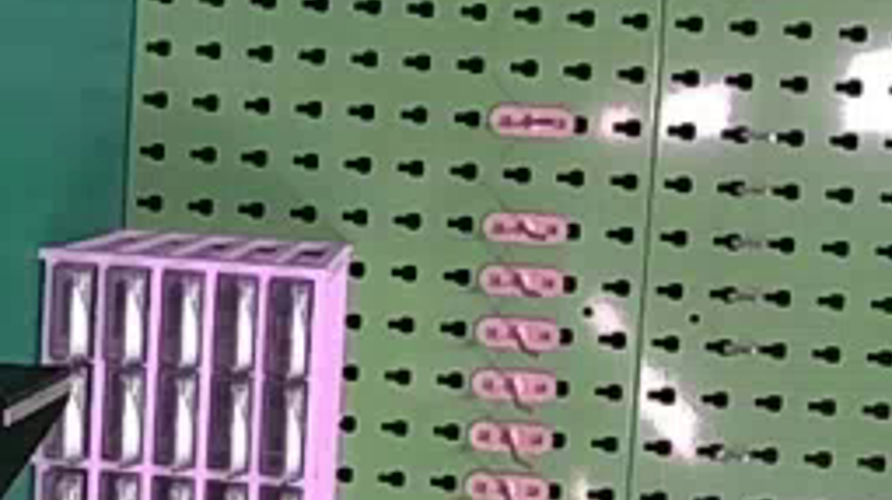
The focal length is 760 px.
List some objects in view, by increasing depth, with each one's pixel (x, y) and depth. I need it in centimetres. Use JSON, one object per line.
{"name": "pink pegboard hook", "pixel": [508, 120], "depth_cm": 70.5}
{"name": "pink pegboard hook", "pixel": [508, 229], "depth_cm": 70.6}
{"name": "pink pegboard hook", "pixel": [533, 337], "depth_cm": 70.7}
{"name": "pink pegboard hook", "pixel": [494, 438], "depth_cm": 71.1}
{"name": "pink pegboard hook", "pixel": [494, 386], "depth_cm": 71.2}
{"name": "pink pegboard hook", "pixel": [498, 281], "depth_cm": 71.2}

